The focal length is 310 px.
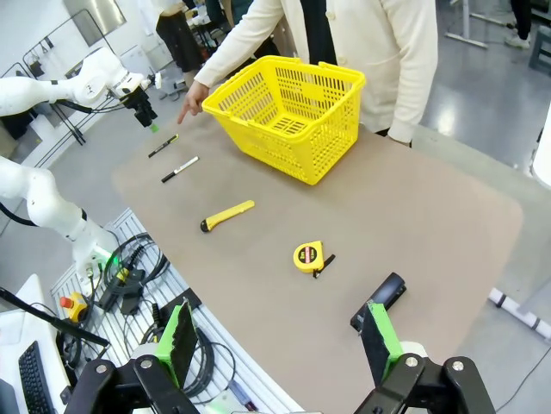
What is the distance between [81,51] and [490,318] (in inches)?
188.77

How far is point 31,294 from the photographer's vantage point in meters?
0.938

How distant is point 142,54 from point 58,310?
3749 millimetres

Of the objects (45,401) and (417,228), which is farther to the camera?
(45,401)

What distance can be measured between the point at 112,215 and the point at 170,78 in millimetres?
1843

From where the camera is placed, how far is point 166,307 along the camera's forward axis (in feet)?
2.680

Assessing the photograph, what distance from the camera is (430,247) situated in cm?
55.8

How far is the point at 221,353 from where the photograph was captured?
71.0 centimetres

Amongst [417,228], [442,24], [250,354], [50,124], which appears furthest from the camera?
[50,124]

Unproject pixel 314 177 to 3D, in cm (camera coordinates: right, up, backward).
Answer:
(8.8, 8.6, -70.1)

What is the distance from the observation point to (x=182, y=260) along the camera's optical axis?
724 millimetres

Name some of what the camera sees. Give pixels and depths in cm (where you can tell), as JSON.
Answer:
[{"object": "yellow tape measure", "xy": [309, 257], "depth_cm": 61.0}, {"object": "black stapler", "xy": [379, 300]}, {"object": "long yellow utility knife", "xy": [228, 215], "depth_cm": 75.1}, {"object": "yellow basket", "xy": [292, 115], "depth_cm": 90.6}]

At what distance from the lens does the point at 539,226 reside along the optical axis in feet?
4.294

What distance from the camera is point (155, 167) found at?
0.990 metres

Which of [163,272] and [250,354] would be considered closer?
[250,354]

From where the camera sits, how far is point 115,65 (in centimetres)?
77.0

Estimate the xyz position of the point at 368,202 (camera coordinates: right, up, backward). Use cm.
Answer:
(20.3, 2.8, -66.4)

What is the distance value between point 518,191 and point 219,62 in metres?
1.772
